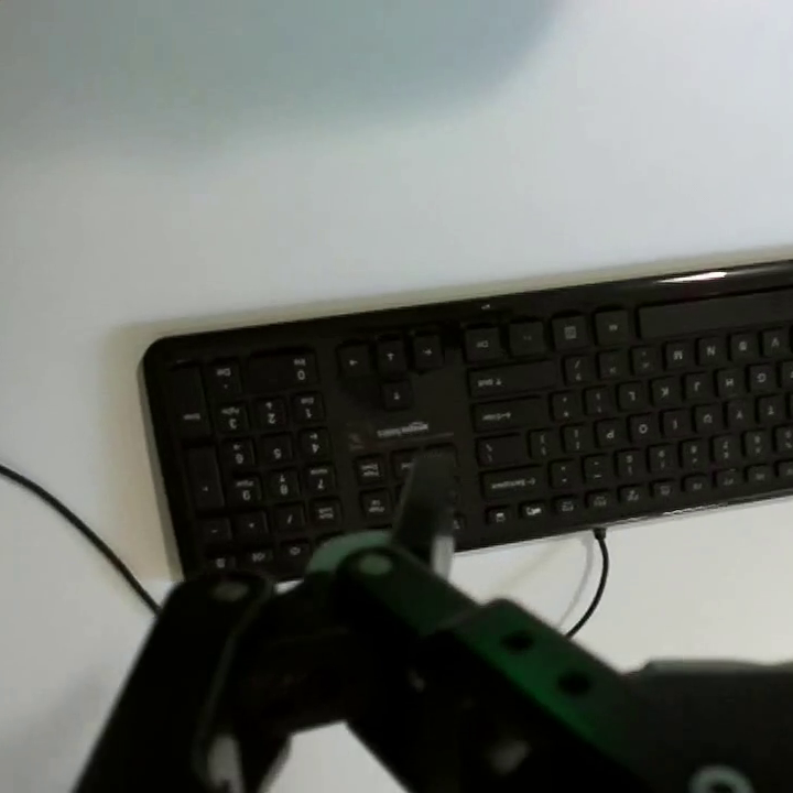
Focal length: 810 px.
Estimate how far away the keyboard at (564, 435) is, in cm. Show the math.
True size ≈ 13.6 cm
Endpoints: (546, 290), (577, 530)
Apparent size = √((577 − 546)² + (530 − 290)²) = 242 px
Distance from the camera = focal length × true size ÷ apparent size = 810 × 13.6 ÷ 242 = 45.5 cm
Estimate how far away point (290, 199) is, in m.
0.409
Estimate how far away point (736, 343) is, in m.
0.449
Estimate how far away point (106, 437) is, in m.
0.423
